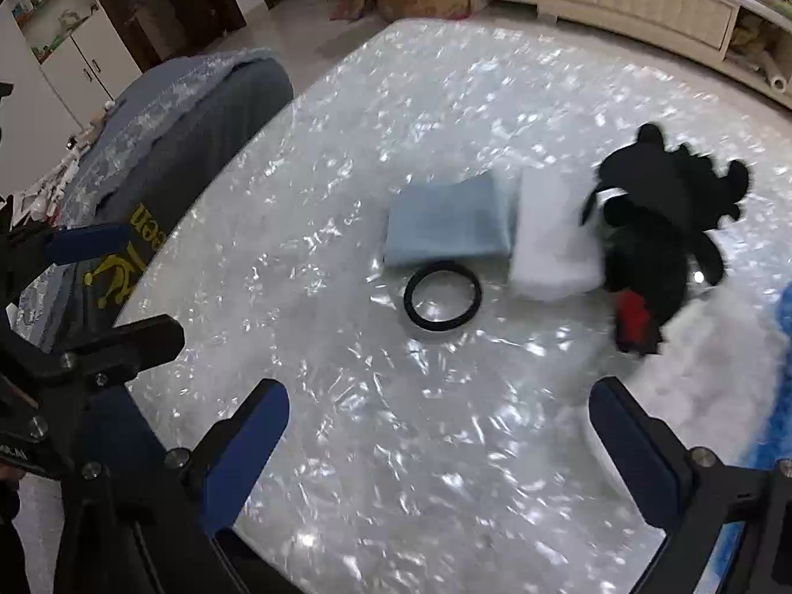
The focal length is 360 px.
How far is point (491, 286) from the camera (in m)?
0.222
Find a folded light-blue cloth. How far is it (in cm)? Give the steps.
Pixel: (447, 226)
Edges: (387, 224), (516, 212)
Span in the image = √((516 − 387)² + (224 − 212)²) = 130 px
Physical span ≈ 8.8 cm
Depth = focal length × physical span / span in the image = 360 × 8.8 / 130 = 24.4 cm
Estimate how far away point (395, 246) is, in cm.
23.4
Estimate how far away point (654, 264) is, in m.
0.169
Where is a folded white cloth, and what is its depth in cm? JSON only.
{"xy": [551, 243], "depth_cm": 20.6}
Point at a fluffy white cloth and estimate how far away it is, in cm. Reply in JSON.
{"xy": [713, 364], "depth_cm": 15.4}
